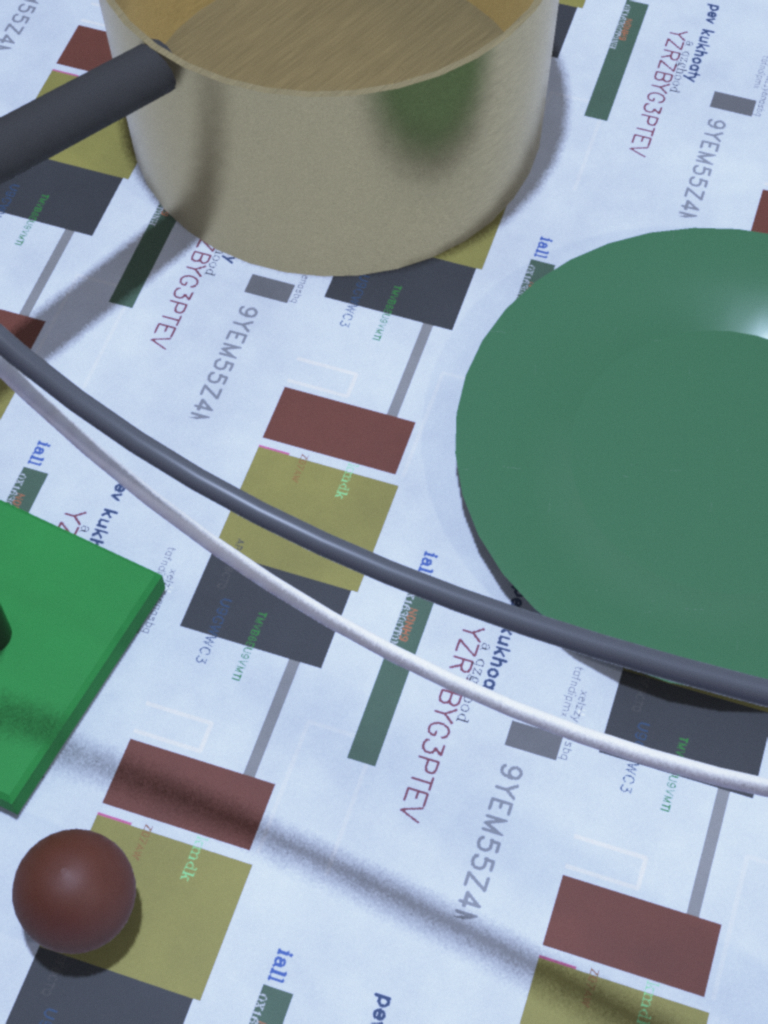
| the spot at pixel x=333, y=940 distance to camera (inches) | 24.4 |
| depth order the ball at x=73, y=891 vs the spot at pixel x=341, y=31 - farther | spot at pixel x=341, y=31 |
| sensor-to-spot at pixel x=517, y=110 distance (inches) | 28.9 |
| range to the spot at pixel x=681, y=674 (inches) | 16.4 |
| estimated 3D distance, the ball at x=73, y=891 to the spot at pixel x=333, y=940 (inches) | 3.8 |
